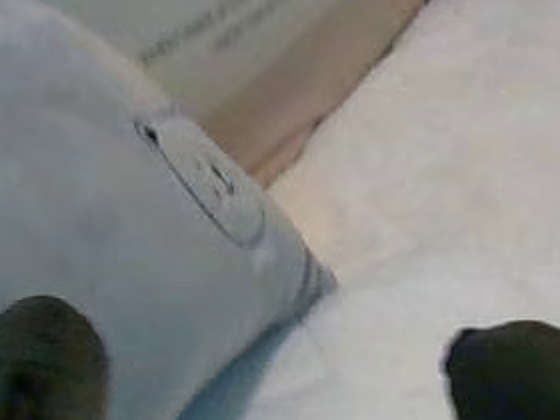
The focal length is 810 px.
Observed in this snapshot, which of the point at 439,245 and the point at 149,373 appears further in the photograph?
the point at 439,245

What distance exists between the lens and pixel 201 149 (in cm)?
39.9

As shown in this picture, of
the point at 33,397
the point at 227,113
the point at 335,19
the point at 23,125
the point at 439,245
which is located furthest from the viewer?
the point at 335,19

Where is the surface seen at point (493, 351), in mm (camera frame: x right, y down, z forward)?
(24, 16, 93)

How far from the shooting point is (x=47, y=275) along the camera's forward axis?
0.300m

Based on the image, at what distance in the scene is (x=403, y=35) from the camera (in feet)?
2.918

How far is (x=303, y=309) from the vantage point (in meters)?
0.426

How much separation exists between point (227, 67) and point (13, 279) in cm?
35.2

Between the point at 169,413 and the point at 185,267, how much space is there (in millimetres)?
63

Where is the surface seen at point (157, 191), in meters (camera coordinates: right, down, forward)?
(-0.055, -0.008, 0.359)

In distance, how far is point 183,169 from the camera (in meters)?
0.378

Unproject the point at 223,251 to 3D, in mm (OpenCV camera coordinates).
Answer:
(-27, 20, 376)

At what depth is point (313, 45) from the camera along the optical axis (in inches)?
28.67

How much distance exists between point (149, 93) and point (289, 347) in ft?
0.465

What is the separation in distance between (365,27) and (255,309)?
50.0 cm

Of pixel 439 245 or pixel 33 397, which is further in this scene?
pixel 439 245

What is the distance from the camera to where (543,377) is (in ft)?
0.275

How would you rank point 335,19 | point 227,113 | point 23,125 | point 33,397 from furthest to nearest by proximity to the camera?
point 335,19 → point 227,113 → point 23,125 → point 33,397

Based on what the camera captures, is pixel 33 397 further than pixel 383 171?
No

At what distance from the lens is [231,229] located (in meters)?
0.385

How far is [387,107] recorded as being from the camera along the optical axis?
697 mm

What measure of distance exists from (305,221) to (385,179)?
6.7 cm

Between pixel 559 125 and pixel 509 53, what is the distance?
18.0cm
